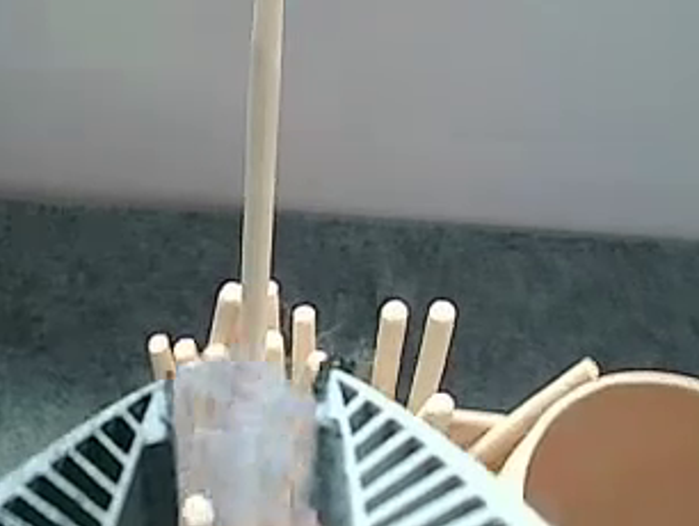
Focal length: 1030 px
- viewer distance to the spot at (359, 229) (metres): 0.484
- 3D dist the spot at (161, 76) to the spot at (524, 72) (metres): 0.145
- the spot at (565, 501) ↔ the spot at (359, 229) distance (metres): 0.244
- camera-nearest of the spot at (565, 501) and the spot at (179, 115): spot at (565, 501)
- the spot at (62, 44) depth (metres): 0.384
